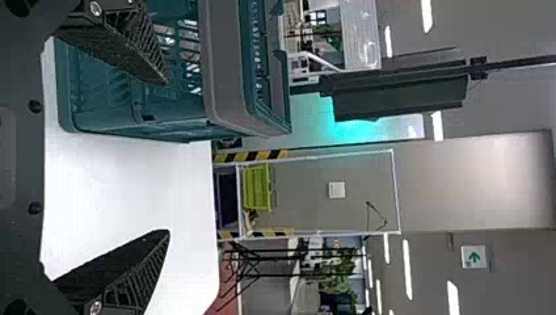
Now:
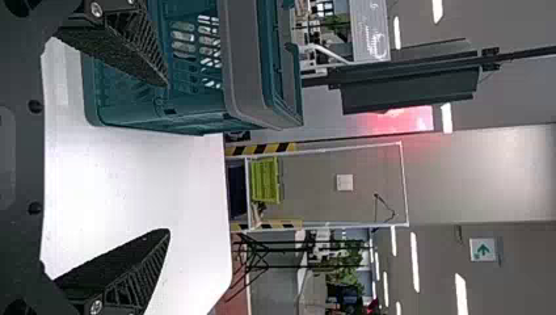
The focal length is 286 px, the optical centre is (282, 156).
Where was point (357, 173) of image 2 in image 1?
[349, 181]
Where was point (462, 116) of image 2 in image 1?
[452, 123]
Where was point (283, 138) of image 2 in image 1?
[275, 145]
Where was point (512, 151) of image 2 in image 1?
[501, 159]
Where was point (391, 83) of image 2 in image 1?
[382, 91]
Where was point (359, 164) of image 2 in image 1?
[352, 172]
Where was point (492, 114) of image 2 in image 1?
[481, 123]
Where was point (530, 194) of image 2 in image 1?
[519, 202]
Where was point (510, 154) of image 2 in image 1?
[499, 161]
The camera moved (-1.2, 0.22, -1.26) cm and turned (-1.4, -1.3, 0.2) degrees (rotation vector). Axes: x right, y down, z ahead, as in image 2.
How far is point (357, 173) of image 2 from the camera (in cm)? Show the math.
Match in image 1: (349, 181)
Lens distortion: small
Corrected for the turn = (349, 181) rotated by (1.4, 1.3, -0.2) degrees = (356, 174)
Parallax in x = 356 - 357 = -1 px, too small to triangulate
Estimated depth: about 226.4 cm
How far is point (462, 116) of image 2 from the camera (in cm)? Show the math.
Match in image 1: (452, 123)
Lens distortion: small
Corrected for the turn = (452, 123) rotated by (1.4, 1.3, -0.2) degrees = (461, 115)
Parallax in x = 461 - 462 = -1 px, too small to triangulate
Estimated depth: about 325.8 cm
